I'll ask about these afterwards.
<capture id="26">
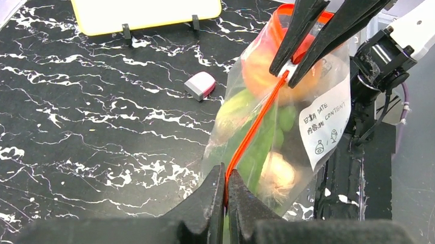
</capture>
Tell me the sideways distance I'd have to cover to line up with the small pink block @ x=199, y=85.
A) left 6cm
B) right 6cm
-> A
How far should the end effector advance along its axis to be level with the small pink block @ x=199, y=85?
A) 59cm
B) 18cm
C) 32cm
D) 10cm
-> C
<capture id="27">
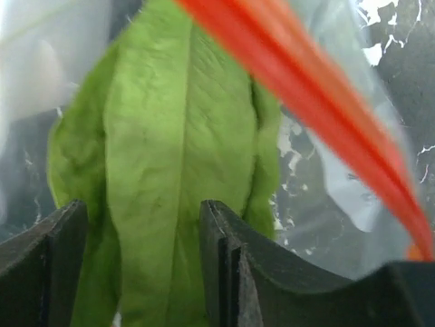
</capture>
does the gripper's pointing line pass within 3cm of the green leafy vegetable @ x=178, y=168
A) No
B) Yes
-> B
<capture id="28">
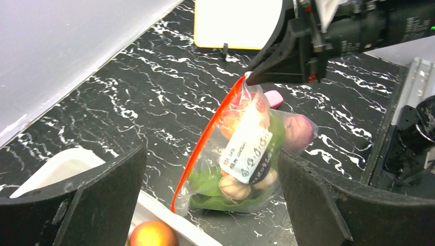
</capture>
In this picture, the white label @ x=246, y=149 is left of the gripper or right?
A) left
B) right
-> B
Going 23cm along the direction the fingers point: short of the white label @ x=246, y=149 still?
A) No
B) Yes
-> A
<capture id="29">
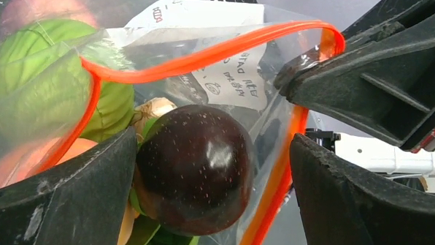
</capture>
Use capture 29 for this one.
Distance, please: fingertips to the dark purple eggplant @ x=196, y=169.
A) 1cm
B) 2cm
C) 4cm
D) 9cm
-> B
